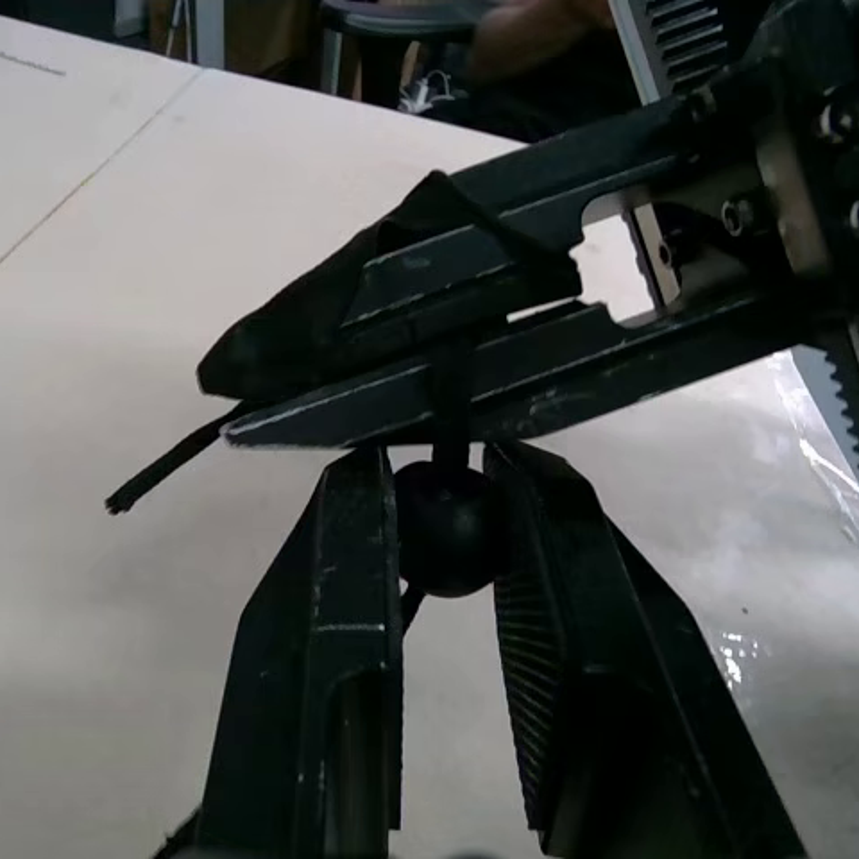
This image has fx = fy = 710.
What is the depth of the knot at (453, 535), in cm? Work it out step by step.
Physical size ≈ 1.6 cm
Edge pixels: (449, 467), (457, 596)
Size in pixels = sqrt((457 - 449)^2 + (596 - 467)^2) = 129 px
Depth = focal length * physical size / size in pixels = 710 * 1.6 / 129 = 8.8 cm
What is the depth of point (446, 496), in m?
0.088
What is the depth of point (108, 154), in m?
0.397
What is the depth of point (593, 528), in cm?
7.4
